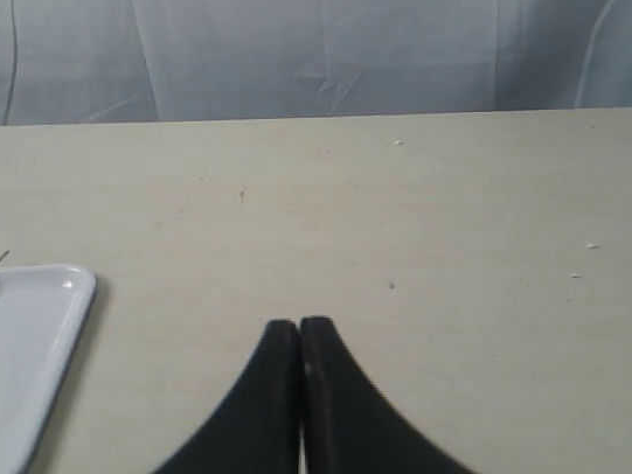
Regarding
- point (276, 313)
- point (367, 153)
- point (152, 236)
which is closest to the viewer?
point (276, 313)

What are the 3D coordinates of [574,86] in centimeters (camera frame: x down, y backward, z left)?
(-20.1, -77.9, -34.4)

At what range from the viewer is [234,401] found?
0.086 metres

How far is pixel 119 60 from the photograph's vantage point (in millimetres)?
775

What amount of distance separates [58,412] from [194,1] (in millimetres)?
557

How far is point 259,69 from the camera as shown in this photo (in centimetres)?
77.5

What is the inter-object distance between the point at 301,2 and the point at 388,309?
476 millimetres

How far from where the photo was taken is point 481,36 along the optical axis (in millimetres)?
740

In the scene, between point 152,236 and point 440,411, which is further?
point 152,236

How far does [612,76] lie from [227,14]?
0.511 m

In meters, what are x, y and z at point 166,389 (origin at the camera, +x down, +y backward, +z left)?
(0.091, -0.348, 0.090)

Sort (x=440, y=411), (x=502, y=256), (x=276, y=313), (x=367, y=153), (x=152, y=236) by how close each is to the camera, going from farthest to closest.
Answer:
(x=367, y=153)
(x=152, y=236)
(x=502, y=256)
(x=276, y=313)
(x=440, y=411)

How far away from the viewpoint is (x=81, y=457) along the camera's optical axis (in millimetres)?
313

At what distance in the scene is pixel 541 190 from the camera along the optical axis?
1.712 ft

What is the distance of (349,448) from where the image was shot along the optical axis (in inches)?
2.88

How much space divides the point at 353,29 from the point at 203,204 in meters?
0.356

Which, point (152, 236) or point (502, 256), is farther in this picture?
point (152, 236)

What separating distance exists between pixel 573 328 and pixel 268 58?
538 millimetres

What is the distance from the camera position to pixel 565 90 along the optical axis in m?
0.781

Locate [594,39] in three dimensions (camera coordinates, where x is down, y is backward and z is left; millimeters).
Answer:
(-252, -739, -352)

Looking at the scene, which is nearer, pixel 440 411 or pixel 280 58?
pixel 440 411

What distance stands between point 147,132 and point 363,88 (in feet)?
0.992

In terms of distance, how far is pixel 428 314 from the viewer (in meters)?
0.394
